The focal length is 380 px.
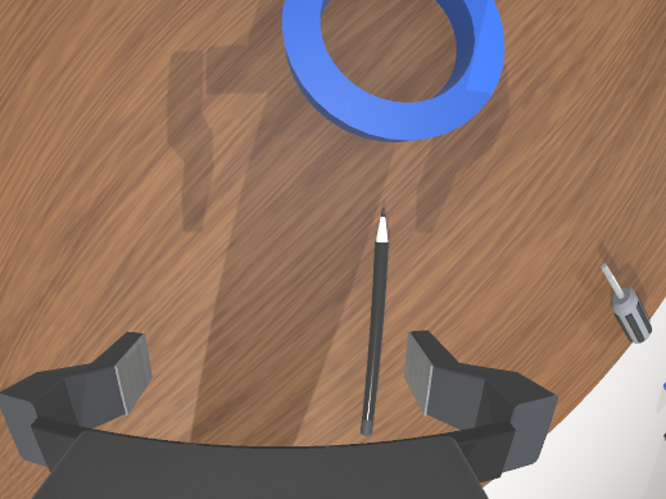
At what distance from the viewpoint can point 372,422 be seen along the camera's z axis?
0.22 meters

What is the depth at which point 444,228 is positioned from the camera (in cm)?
20.2

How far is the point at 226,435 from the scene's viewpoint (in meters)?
0.22

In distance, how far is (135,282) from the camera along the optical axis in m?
0.20

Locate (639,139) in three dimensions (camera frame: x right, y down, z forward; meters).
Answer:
(0.218, -0.070, 0.201)

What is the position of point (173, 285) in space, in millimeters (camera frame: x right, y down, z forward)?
(-87, 21, 197)

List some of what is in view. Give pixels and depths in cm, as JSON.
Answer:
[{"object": "screwdriver", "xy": [629, 311], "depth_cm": 20.7}, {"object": "pen", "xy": [375, 326], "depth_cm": 20.4}]

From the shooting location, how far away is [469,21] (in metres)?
0.16

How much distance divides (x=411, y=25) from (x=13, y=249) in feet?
0.91

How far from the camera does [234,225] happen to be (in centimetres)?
19.2

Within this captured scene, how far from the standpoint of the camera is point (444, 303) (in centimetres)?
21.2

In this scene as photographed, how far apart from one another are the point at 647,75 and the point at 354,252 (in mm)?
251

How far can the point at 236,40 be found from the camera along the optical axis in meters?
0.17
